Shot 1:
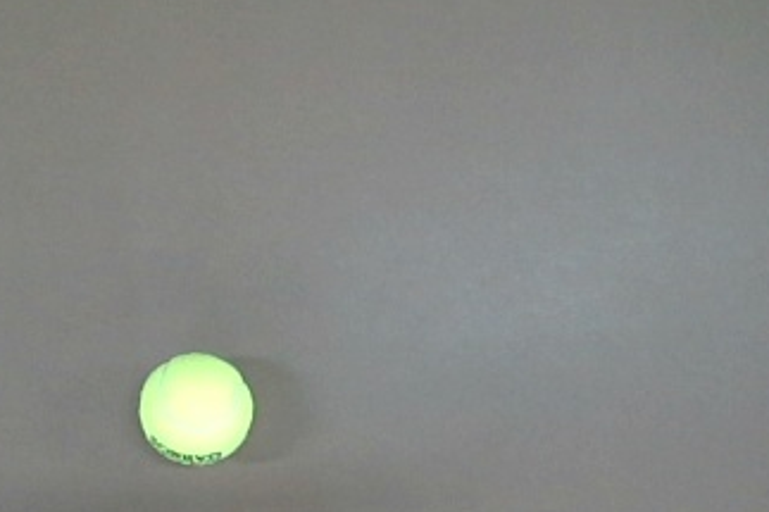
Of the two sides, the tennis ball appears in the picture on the left.
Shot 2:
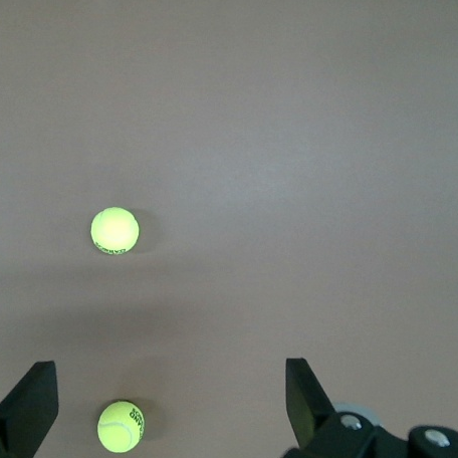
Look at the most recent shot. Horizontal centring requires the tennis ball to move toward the right.
